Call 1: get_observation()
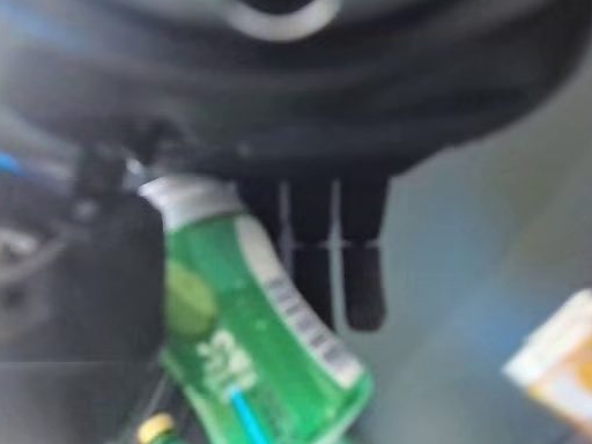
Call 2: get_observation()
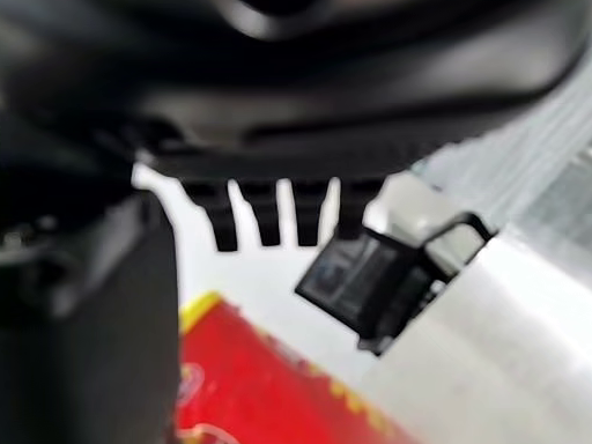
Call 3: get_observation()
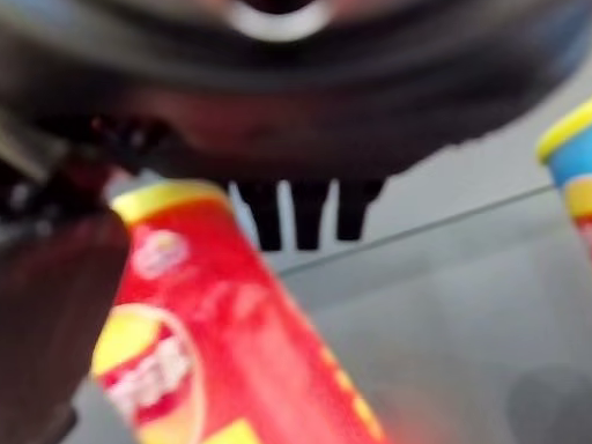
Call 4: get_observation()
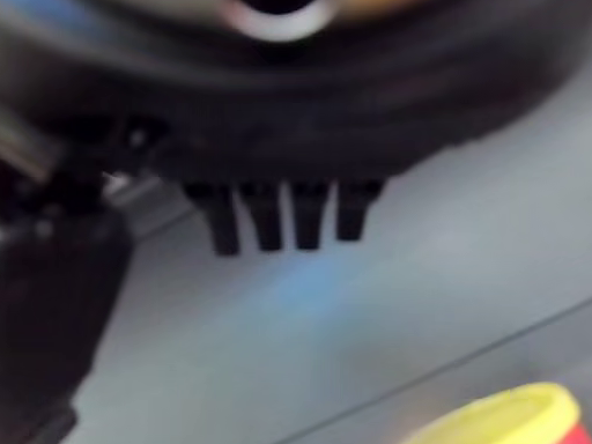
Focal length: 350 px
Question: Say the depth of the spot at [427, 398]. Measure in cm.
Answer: 30.4 centimetres

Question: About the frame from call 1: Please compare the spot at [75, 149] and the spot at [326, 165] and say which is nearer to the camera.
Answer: the spot at [75, 149]

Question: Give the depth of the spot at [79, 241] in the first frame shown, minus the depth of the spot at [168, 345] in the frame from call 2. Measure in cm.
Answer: -3.0 centimetres

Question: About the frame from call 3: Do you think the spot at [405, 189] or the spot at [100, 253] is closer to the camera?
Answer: the spot at [100, 253]

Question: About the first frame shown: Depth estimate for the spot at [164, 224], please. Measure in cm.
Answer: 7.2 centimetres

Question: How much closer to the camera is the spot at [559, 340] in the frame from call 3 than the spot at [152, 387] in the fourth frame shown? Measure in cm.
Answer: 10.5 centimetres

